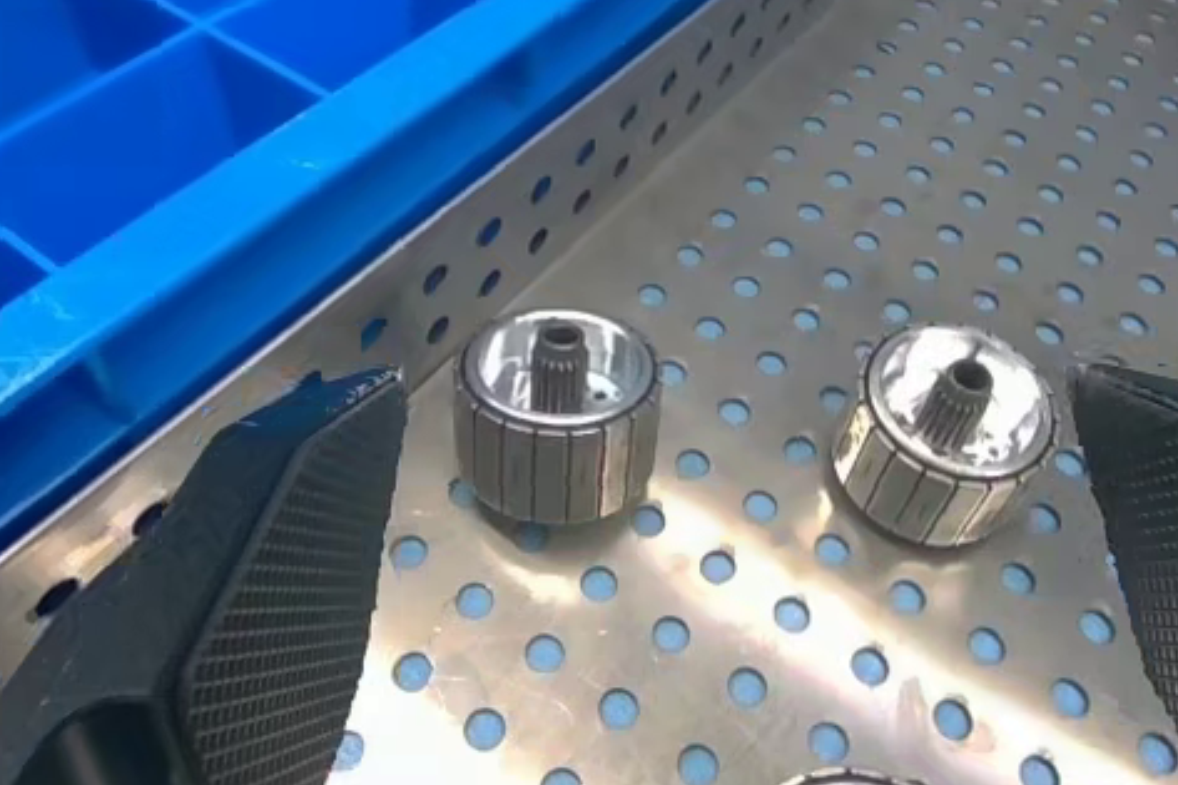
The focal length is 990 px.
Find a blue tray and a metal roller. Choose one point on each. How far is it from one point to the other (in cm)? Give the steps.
Blue tray: pixel (160, 80), depth ≈ 19.8 cm
Metal roller: pixel (559, 387), depth ≈ 17.1 cm
Difference across the image ≈ 10.2 cm
Depth difference = 19.8 - 17.1 = 2.7 cm
Distance = sqrt(difference across the image^2 + depth difference^2) = sqrt(10.2^2 + 2.7^2) = 10.6 cm
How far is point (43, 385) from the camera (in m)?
0.128
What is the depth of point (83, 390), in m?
0.137
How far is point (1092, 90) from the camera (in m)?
0.291
